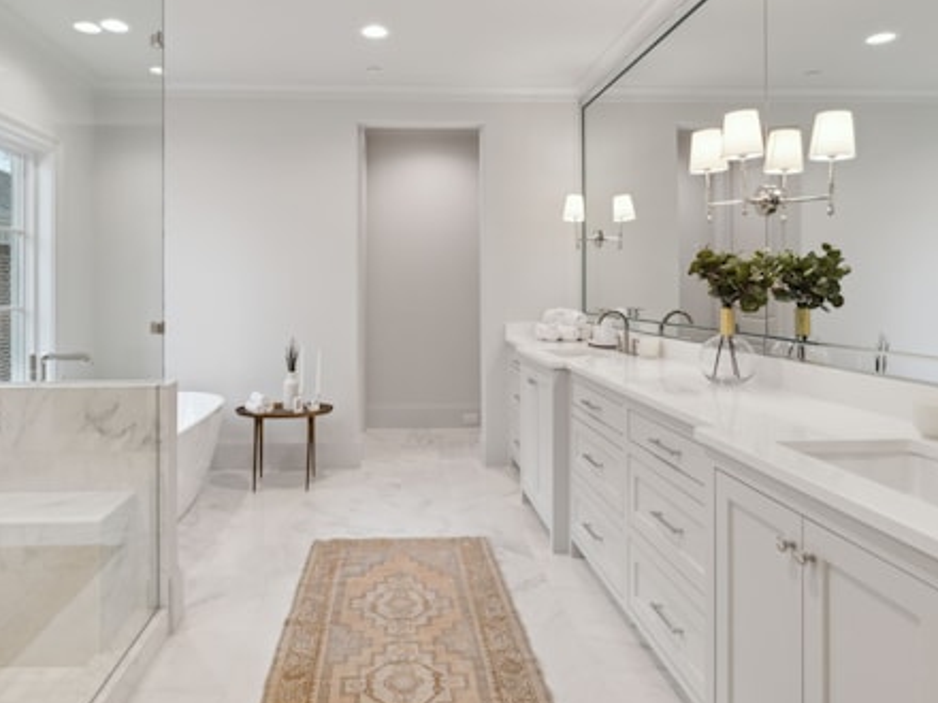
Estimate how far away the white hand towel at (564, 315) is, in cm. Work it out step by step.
Opposite edges: (541, 315), (587, 318)
True size ~ 27.4 cm
Apparent size = sqrt((587 - 541)**2 + (318 - 315)**2) = 46 px
Focal length ~ 670 px
Distance from the camera = focal length * true size / apparent size = 670 * 27.4 / 46 = 399.1 cm
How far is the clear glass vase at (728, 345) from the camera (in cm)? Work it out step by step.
Opposite edges: (728, 306), (728, 384)
True size ~ 26.9 cm
Apparent size = 384 - 306 = 78 px
Distance from the camera = focal length * true size / apparent size = 670 * 26.9 / 78 = 231.1 cm
